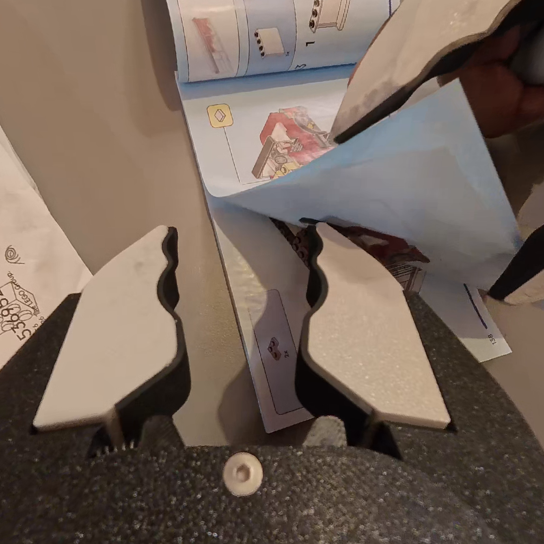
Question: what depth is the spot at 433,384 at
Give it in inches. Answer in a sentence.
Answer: The camera sees the spot at 433,384 at a depth of 2.8 in.

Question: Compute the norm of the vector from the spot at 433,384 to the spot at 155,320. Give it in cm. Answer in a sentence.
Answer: The Euclidean distance from the spot at 433,384 to the spot at 155,320 measures 6.3 cm.

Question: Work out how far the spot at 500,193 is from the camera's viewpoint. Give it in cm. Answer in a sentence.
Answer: The range from the camera to the spot at 500,193 is 9.8 cm.

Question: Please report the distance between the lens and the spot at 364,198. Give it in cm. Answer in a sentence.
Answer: From the viewpoint of this photo, the spot at 364,198 is 10.9 cm away.

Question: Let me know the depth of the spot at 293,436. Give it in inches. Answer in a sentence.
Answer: The distance between the lens and the spot at 293,436 is 6.0 in.

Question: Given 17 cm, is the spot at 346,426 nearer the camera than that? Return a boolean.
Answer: True

